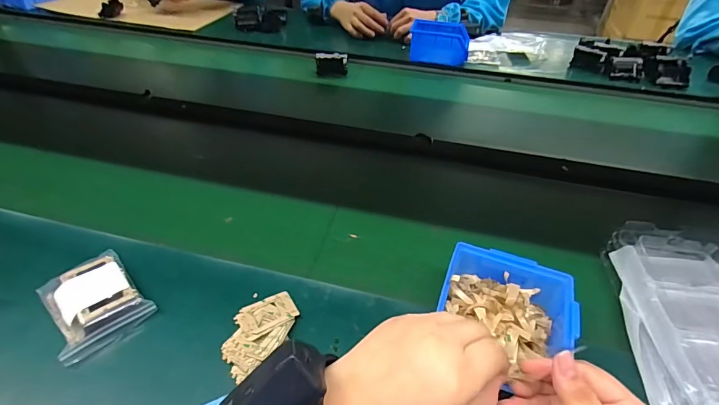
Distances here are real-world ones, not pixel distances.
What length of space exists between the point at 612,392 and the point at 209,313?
0.37 m

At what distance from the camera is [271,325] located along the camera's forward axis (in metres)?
0.41

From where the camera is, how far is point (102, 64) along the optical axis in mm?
1385

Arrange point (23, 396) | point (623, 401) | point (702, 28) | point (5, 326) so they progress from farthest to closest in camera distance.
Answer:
1. point (702, 28)
2. point (5, 326)
3. point (23, 396)
4. point (623, 401)

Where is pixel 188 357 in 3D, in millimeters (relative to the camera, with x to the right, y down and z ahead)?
(-171, 155, 396)

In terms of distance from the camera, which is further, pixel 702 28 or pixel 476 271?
pixel 702 28

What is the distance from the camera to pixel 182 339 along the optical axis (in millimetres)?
408

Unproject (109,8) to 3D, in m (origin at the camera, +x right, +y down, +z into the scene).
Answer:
(-0.633, -0.491, 1.001)

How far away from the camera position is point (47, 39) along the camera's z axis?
1.18 meters

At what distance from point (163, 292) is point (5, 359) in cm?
15.2

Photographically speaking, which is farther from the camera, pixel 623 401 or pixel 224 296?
pixel 224 296

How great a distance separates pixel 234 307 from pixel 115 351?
121 mm

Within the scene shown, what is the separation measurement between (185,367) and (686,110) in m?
0.97

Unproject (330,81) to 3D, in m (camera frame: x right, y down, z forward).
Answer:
(-0.064, -0.264, 0.864)

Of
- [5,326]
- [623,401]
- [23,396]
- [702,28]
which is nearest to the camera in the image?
[623,401]

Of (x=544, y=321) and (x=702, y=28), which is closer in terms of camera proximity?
(x=544, y=321)

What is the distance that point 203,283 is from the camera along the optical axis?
455mm

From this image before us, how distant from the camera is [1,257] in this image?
1.560 feet

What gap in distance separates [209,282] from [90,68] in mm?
1270

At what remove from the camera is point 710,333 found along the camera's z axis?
0.39 metres

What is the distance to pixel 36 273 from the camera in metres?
0.46

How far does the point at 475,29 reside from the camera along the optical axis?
1.06 meters

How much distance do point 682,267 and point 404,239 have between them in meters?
0.32
